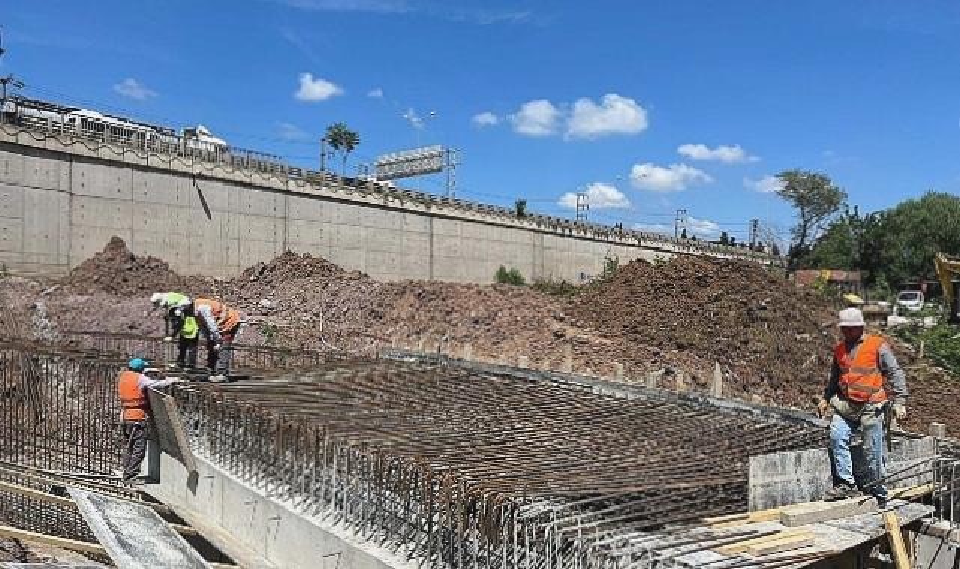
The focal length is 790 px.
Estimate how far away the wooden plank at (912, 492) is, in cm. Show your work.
Endpoints: (890, 496), (933, 488)
Actual size ≈ 37.8 cm
Size in pixels = √((933 − 890)² + (496 − 488)²) = 44 px
Distance from the camera = focal length × actual size ÷ size in pixels = 790 × 37.8 ÷ 44 = 678.7 cm
